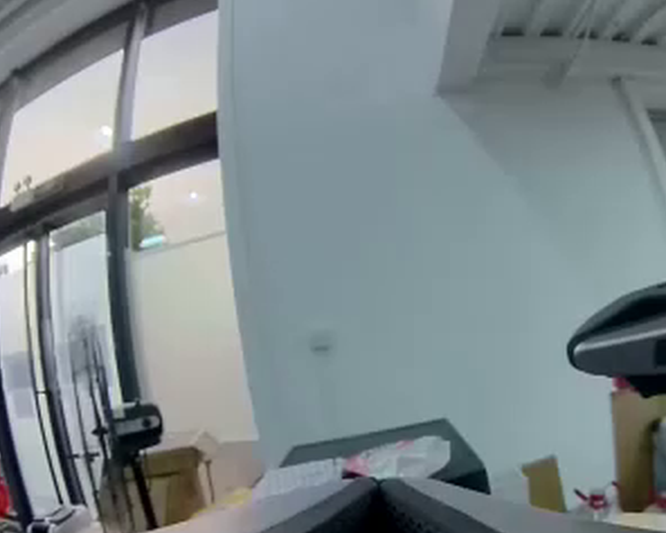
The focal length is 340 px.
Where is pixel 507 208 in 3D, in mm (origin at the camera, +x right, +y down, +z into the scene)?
(842, -304, 1539)

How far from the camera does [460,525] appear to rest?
0.066 metres

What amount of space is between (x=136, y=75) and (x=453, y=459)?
3.320 m

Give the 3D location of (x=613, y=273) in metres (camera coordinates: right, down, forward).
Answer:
(1.422, -0.004, 1.415)

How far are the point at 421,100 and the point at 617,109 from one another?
1.202 meters

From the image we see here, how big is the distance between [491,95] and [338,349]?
5.102 ft

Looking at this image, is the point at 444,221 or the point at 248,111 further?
the point at 248,111

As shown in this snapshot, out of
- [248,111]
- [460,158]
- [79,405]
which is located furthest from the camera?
[79,405]

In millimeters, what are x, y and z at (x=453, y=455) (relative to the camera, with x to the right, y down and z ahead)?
(324, 513, 800)

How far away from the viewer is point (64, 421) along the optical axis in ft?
6.718

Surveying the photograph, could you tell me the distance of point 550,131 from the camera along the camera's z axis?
1579 millimetres

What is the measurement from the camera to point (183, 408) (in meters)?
1.976

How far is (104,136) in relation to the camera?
2.376 m

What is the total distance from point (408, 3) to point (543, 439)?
2559mm

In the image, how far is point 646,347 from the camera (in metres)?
0.151

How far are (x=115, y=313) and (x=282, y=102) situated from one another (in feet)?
5.569

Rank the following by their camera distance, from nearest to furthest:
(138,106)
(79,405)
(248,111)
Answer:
1. (248,111)
2. (79,405)
3. (138,106)

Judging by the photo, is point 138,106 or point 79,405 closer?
point 79,405

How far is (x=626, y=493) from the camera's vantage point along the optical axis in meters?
1.143

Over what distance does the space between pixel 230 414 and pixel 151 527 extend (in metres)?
0.994

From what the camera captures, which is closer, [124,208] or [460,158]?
[460,158]

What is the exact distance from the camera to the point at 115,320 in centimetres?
209.4

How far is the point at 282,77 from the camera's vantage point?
71.74 inches
